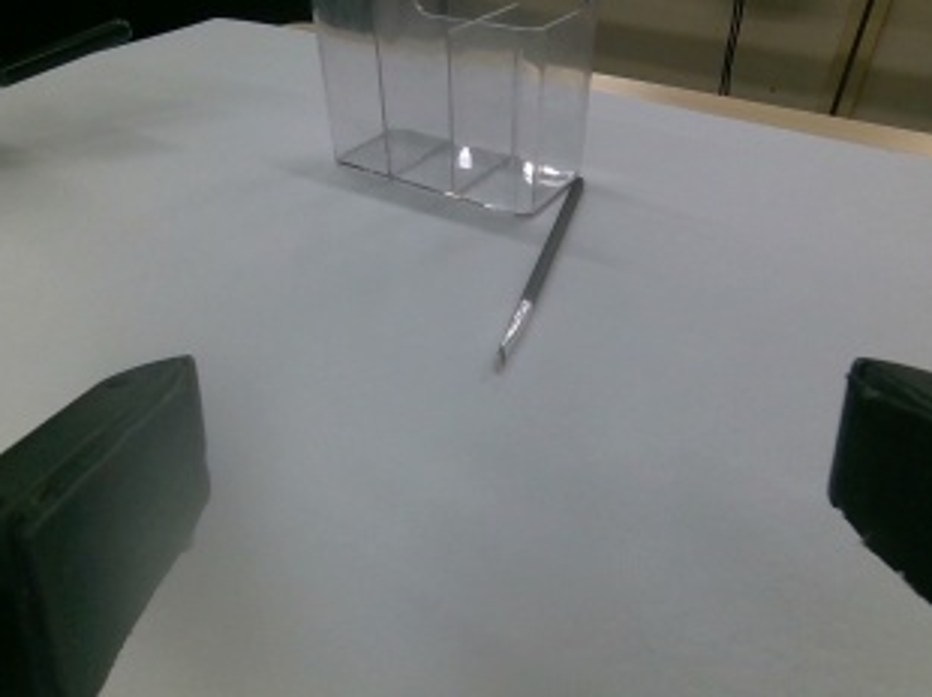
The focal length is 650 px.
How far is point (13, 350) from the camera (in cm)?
24.0
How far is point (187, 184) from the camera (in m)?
0.347
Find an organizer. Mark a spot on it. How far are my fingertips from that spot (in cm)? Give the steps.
Where the fingertips would meet: pixel (509, 384), depth ≈ 11.2 cm
Organizer: pixel (458, 67), depth ≈ 28.1 cm
Forward = object depth - fingertip depth = 28.1 - 11.2 = 16.9 cm
Right of the fingertips ≈ -0.8 cm
Down from the fingertips ≈ -12.4 cm
Total distance = √(forward² + right² + down²) = √(16.9² + (-0.8)² + (-12.4)²) = 21.0 cm
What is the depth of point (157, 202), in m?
0.331
